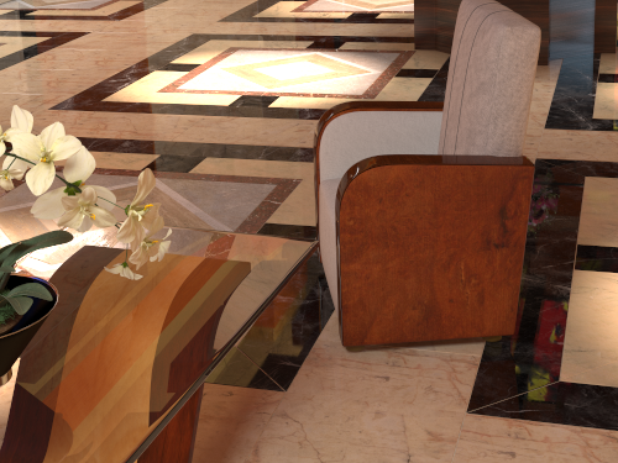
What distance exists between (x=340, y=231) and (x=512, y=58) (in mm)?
697

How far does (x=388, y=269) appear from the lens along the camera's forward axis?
127 inches

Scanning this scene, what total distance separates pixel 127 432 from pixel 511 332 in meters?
1.60

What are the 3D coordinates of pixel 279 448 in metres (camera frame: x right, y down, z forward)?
(-0.08, 0.55, 2.87)

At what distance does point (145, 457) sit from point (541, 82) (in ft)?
14.7

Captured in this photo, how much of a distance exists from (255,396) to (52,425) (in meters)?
1.12

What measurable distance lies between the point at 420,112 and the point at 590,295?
82 cm

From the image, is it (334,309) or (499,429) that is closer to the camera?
(499,429)

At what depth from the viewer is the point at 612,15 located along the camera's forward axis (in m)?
6.99

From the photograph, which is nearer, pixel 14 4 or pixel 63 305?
pixel 63 305

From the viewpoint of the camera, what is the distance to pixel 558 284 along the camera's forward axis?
375 cm

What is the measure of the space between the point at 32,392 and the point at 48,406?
0.07m

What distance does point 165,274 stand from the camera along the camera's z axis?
2690 mm

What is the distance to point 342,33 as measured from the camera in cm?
806

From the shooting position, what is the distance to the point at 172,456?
251cm

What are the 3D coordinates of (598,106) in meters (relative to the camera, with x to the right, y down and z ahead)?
(1.55, -0.67, 5.86)

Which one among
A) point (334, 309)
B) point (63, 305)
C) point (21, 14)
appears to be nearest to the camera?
point (63, 305)

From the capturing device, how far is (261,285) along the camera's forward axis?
103 inches

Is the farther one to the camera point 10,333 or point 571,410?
point 571,410

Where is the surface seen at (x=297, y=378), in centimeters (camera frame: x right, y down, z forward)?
(-3, 42, 321)

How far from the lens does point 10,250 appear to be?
2.27m

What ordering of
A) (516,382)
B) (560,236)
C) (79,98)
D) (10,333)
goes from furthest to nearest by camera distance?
(79,98)
(560,236)
(516,382)
(10,333)

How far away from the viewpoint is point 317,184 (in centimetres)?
377
